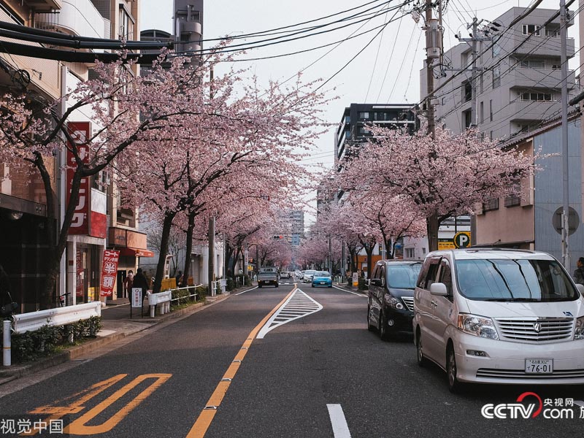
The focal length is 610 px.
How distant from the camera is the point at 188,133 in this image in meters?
15.7

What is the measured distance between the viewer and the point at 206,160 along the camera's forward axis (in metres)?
25.0

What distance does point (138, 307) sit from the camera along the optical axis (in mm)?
22824

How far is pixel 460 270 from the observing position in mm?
8578

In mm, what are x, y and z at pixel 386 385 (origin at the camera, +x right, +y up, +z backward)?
(1307, -2295, -8420)

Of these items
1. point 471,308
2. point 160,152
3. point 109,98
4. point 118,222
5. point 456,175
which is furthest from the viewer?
point 118,222

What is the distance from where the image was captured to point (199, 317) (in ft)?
72.5

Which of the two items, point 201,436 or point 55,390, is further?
point 55,390

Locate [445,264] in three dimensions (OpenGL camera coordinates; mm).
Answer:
(2312, -686, -9150)

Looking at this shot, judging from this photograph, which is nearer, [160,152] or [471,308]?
[471,308]

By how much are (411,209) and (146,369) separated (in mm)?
20132

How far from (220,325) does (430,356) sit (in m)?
9.74

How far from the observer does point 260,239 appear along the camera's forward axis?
6458 centimetres

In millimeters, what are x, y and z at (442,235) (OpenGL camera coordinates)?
(15115, -1647, -60986)

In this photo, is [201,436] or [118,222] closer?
[201,436]

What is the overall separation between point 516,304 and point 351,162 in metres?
23.3

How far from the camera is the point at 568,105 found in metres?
17.1

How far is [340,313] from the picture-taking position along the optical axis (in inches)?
889

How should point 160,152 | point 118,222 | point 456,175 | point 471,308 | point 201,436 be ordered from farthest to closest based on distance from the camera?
point 118,222
point 456,175
point 160,152
point 471,308
point 201,436

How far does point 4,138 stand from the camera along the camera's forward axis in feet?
47.6

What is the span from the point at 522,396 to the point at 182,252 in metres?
52.3

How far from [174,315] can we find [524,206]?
1660 cm

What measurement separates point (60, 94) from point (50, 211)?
8.47m
